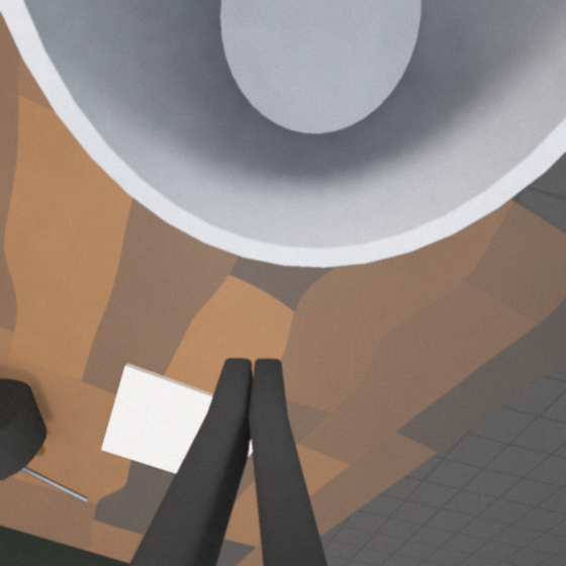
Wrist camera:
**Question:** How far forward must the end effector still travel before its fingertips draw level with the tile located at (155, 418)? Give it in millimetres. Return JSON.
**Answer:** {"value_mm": 64}

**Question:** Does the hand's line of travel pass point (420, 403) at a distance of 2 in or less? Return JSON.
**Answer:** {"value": false}

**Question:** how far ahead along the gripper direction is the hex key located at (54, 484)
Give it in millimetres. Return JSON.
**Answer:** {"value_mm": 66}

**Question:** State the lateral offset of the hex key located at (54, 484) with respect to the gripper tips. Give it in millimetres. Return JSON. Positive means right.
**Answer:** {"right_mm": -179}

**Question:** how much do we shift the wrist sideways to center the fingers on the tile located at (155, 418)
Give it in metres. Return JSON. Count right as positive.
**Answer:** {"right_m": -0.076}

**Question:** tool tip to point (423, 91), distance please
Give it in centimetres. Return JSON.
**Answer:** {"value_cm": 9.2}

